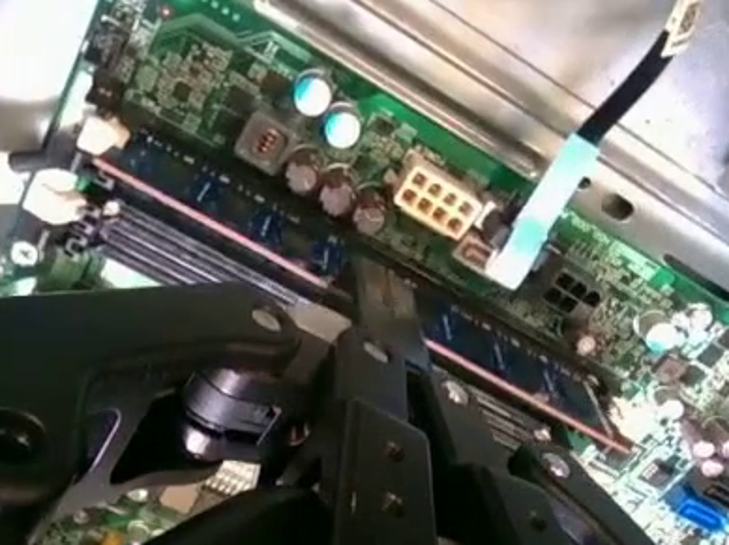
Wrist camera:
Between the point at [405, 199] and the point at [158, 347], which is at greater depth? Tell me briefly.
The point at [405, 199].
Let me know how far beyond the ram at [503, 351] the point at [117, 508] sits along the viewing direction. Measure in cm. Tell me briefly.
The point at [117, 508] is farther by 4.0 cm.
Checking: how far is the point at [177, 343] from my camera right now (cm)? Tell me briefly.
It's roughly 9.5 cm from the lens.
